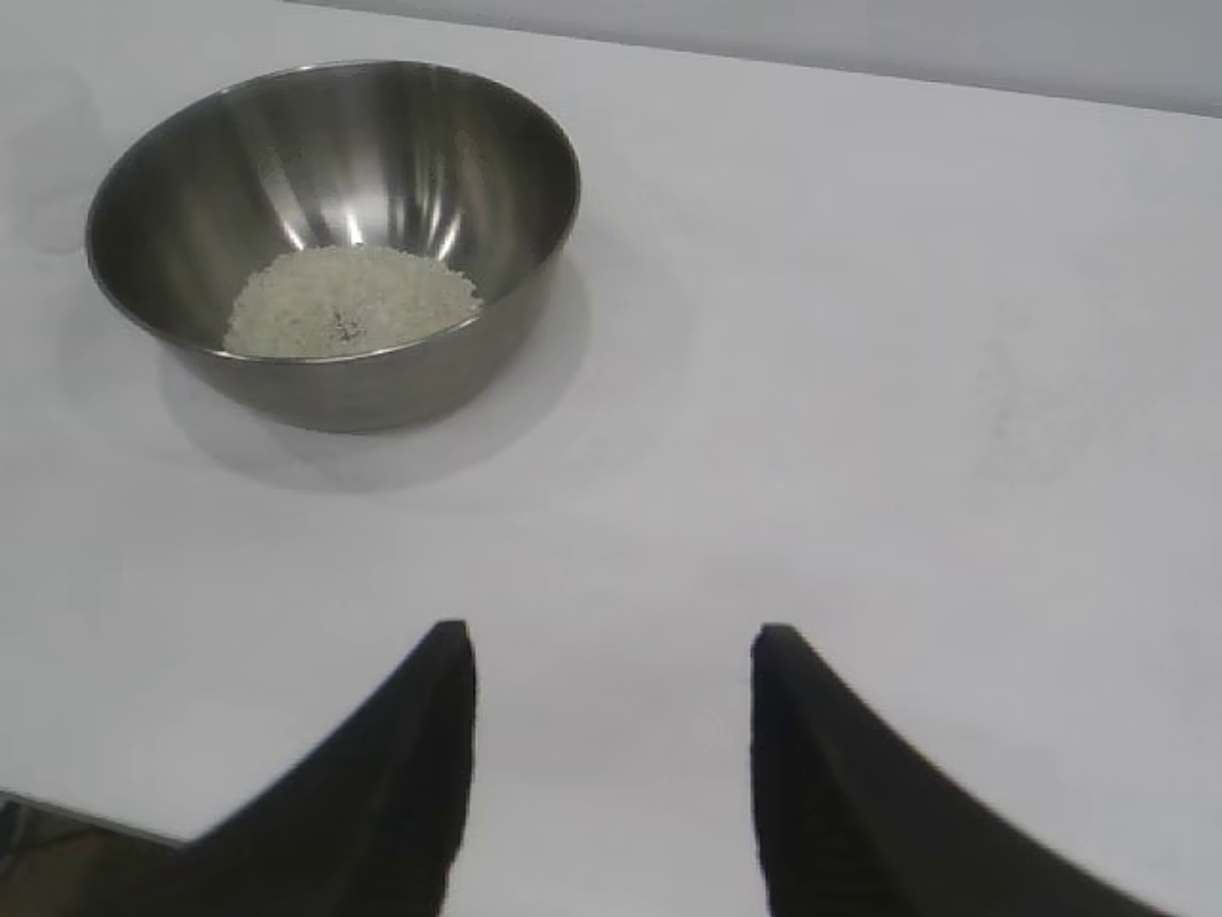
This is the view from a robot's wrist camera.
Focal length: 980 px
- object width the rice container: 16.0 centimeters
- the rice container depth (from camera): 39.6 centimeters
